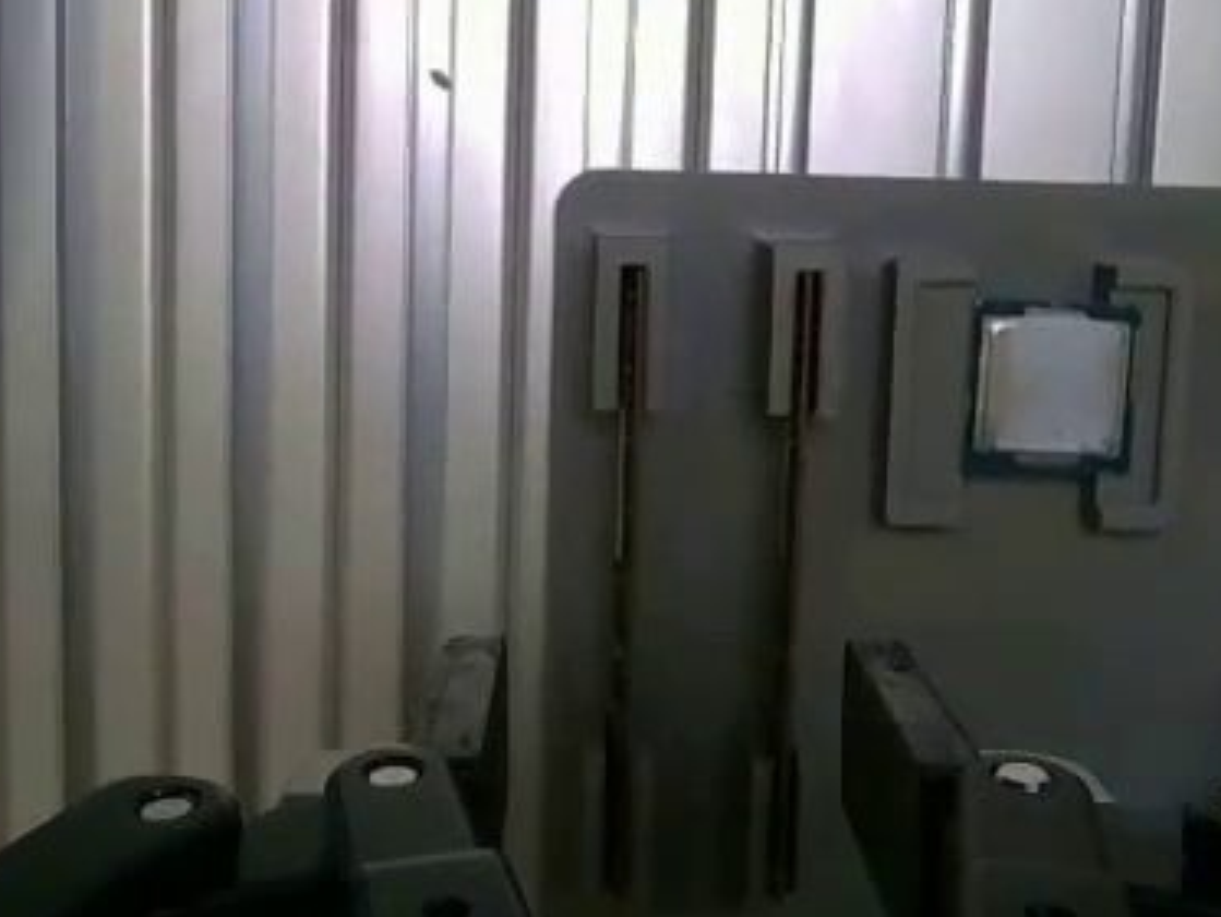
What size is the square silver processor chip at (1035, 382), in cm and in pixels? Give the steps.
Actual span ≈ 3.3 cm
Endpoints: (975, 377), (1125, 390)
Span in pixels = sqrt((1125 - 975)^2 + (390 - 377)^2) = 151 px
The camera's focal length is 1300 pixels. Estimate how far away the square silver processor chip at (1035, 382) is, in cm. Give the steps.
Depth = focal length * actual span / span in pixels = 1300 * 3.3 / 151 = 28.4 cm
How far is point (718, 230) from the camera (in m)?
0.283
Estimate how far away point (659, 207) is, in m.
0.283
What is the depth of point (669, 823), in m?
0.296
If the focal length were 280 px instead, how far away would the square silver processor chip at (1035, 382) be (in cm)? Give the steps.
Depth = focal length * actual span / span in pixels = 280 * 3.3 / 151 = 6.1 cm
